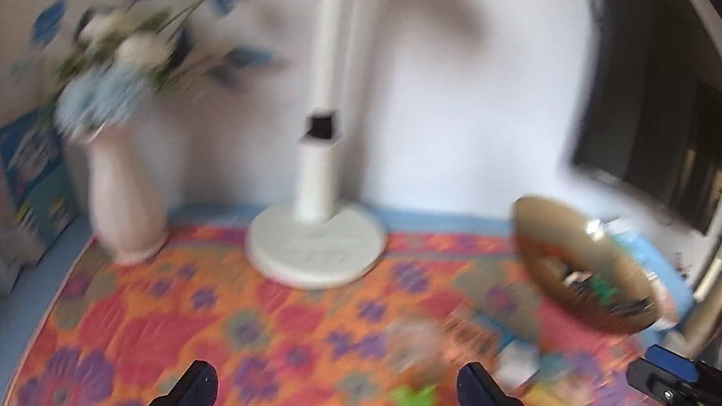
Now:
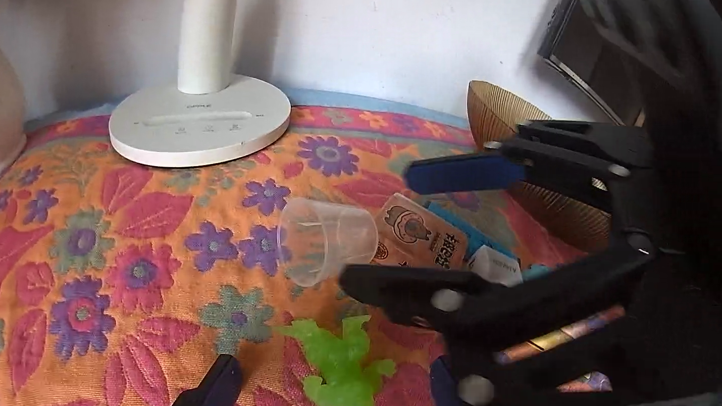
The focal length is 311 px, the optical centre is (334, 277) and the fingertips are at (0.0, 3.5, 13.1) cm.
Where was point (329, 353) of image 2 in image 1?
out of view
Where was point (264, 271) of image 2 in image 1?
[373, 360]
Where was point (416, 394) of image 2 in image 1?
out of view
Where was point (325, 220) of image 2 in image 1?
[412, 332]
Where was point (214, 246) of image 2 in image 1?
[342, 344]
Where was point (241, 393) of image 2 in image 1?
out of view
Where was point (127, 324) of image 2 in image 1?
[289, 386]
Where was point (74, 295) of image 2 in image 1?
[249, 366]
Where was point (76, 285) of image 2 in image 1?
[250, 360]
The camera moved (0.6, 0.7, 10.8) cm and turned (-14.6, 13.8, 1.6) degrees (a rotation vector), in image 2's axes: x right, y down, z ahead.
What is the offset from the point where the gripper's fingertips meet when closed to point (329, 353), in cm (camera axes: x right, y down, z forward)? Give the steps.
In image 1: out of view, so can't triangulate
Depth ≈ 12.8 cm
Right of the camera = (x − centre x) × depth / focal length = (329 − 334) × 12.8 / 311 = -0.2 cm
Down from the camera = (y − centre y) × depth / focal length = (353 − 277) × 12.8 / 311 = 3.1 cm
Offset = (right, down, depth) − fingertips = (-0.2, 3.1, 12.8) − (0.0, 3.5, 13.1) = (-0.2, -0.4, -0.3) cm
Would closing now pinch that exact spot? yes
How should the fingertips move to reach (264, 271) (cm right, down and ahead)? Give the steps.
In image 1: (373, 360)
Lens distortion: too large to triangulate
Depth ≈ 15.1 cm
Right of the camera = (x − centre x) × depth / focal length = (264 − 334) × 15.1 / 311 = -3.4 cm
Down from the camera = (y − centre y) × depth / focal length = (271 − 277) × 15.1 / 311 = -0.3 cm
Offset = (right, down, depth) − fingertips = (-3.4, -0.3, 15.1) − (0.0, 3.5, 13.1) = (-3.4, -3.8, 2.0) cm
Would closing now pinch that exact spot? no
